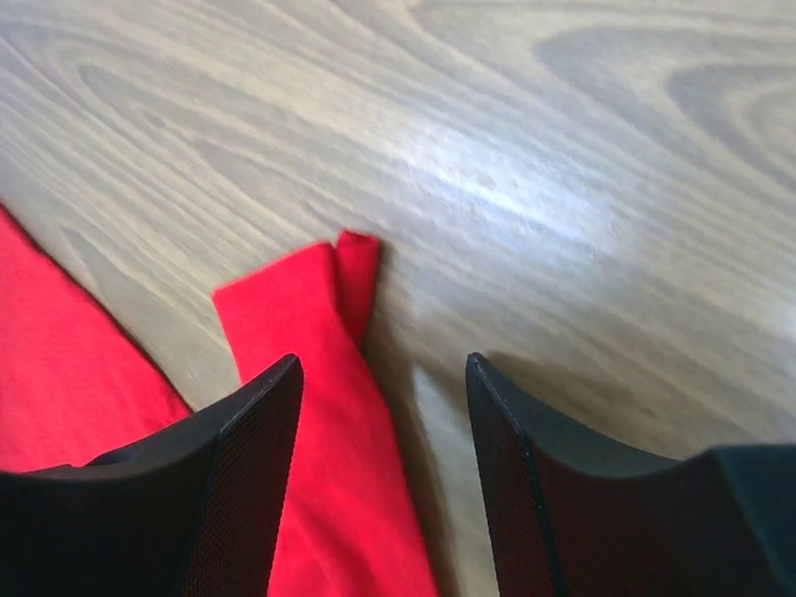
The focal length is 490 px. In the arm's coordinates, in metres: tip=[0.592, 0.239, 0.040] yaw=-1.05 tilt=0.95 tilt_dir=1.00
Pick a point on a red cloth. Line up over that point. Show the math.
Red cloth: at (81, 392)
Where the gripper would land: (412, 356)
Offset right in the image ≈ -0.240 m
Offset up in the image ≈ -0.043 m
Image right, in the arm's axes = (cos(yaw), sin(yaw)) = (cos(-1.05), sin(-1.05)) = (0.498, -0.867)
Image up, in the arm's axes = (-sin(yaw), cos(yaw)) = (0.867, 0.498)
Move = offset right * image right + offset up * image up = -0.240 * (0.498, -0.867) + (-0.043) * (0.867, 0.498) = (-0.157, 0.187) m
Goal = tip + move = (0.592, 0.239) + (-0.157, 0.187) = (0.435, 0.426) m
Distance to move = sqrt((-0.157)^2 + 0.187^2) = 0.244 m
Lined up to begin with (within 0.02 m)? 0.244 >= 0.02, so no
